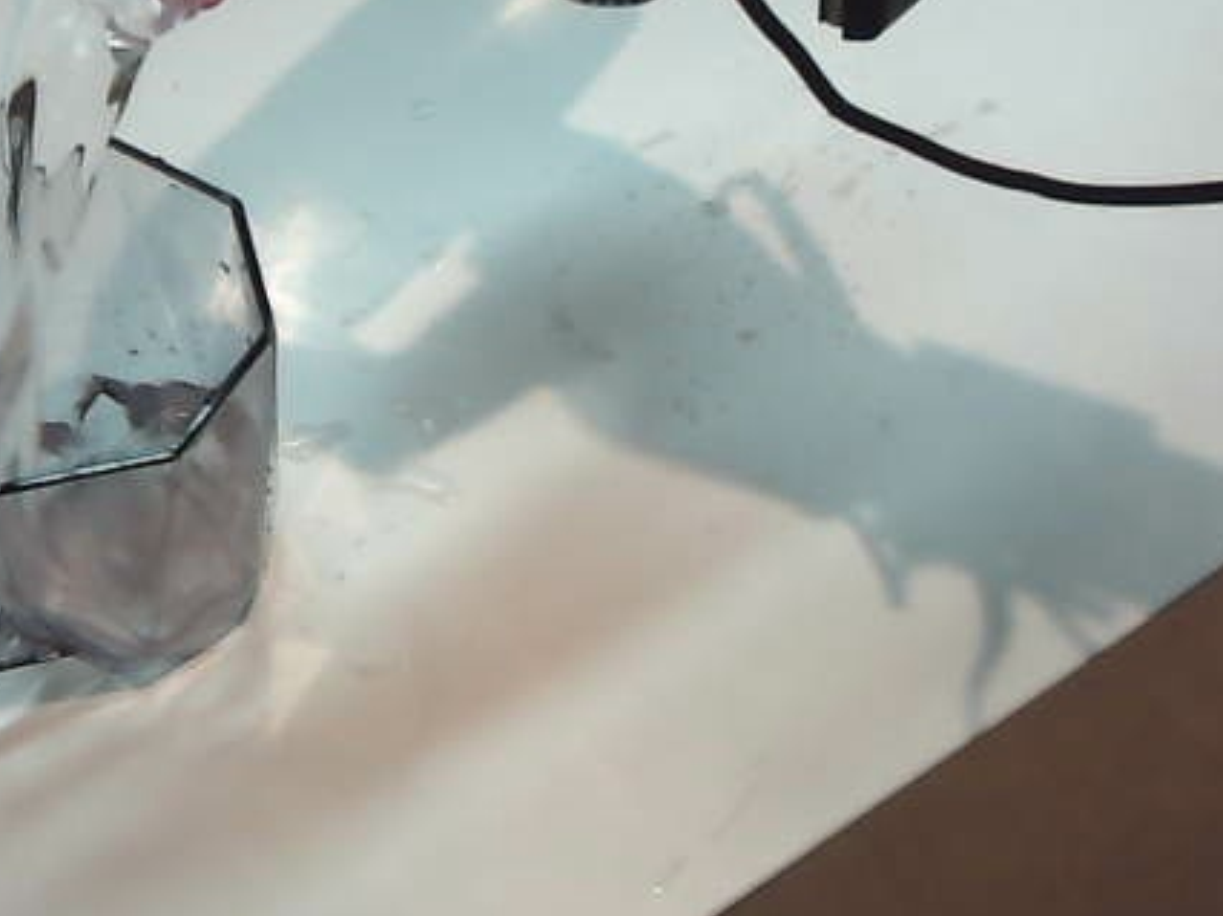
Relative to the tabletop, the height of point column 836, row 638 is 0.0 inches.
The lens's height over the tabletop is 11.8 inches.
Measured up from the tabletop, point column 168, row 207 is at 3.7 inches.
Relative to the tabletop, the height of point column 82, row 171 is 4.0 inches.
